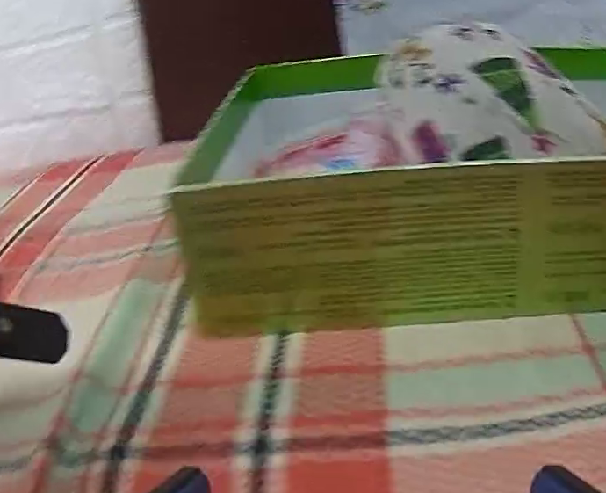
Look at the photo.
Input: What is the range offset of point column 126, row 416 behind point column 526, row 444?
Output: Roughly 1.5 inches
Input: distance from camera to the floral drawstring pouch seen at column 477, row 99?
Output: Roughly 10.3 inches
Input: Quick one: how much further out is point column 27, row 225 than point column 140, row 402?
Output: Roughly 7.7 inches
